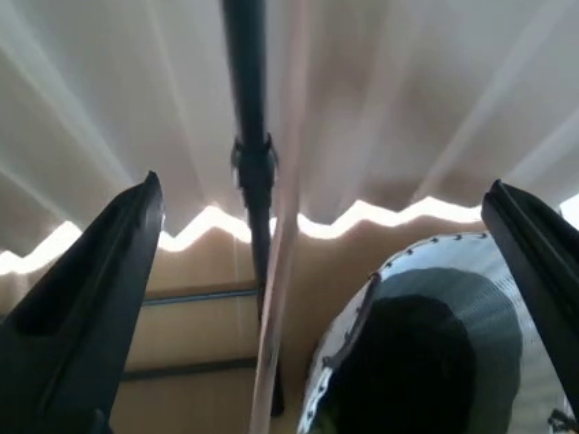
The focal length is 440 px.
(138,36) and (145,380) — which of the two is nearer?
(138,36)

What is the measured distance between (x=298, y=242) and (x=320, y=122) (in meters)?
0.373

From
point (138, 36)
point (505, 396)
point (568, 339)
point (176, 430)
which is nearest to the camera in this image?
point (568, 339)

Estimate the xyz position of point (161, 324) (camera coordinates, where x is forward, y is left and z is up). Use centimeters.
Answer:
(103.5, 29.4, -24.9)

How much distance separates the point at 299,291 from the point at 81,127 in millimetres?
604

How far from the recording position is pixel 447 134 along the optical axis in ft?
3.026

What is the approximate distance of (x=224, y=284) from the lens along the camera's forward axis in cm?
107.3

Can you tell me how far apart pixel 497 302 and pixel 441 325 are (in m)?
0.171

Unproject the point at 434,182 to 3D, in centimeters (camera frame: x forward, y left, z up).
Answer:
(106.5, -34.9, 8.3)

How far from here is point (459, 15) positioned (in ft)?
2.062

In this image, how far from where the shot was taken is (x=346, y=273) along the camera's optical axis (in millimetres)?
1100

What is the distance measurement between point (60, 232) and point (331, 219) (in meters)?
0.654

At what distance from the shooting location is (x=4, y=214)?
92.2cm

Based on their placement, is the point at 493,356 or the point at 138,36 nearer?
the point at 138,36

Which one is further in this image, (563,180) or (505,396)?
(563,180)

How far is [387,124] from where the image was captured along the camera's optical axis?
876 mm

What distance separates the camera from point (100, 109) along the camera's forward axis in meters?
0.664

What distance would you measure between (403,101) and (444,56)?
123 millimetres

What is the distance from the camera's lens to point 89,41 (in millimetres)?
532

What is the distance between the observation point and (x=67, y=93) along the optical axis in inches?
24.05

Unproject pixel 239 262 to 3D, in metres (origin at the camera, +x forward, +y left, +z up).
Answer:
(1.087, 0.120, -0.112)

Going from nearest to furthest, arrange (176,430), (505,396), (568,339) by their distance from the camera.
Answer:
1. (568,339)
2. (505,396)
3. (176,430)

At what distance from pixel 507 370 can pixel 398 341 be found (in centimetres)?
22.4
